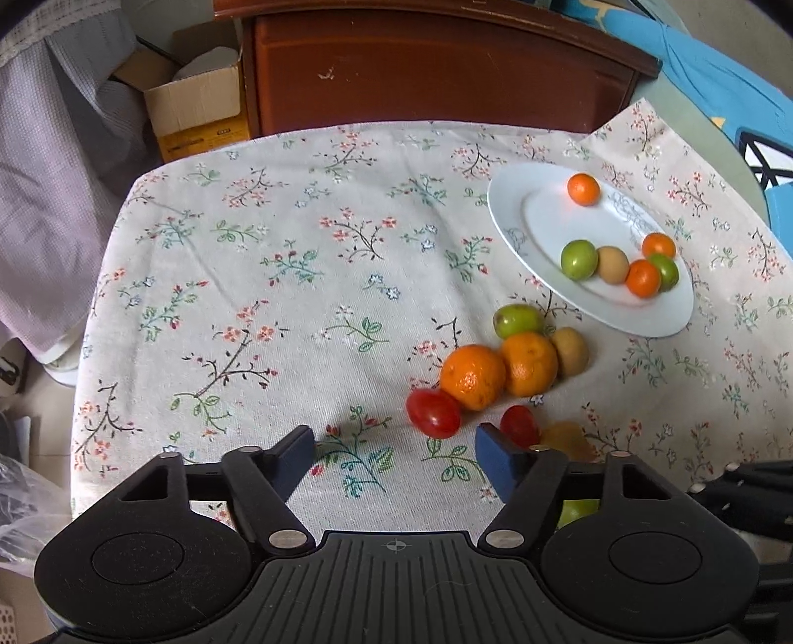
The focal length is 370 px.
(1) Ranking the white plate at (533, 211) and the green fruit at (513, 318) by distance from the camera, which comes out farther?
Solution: the white plate
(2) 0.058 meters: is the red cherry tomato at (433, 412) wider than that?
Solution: no
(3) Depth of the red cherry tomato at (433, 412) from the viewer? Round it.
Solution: 0.17 meters
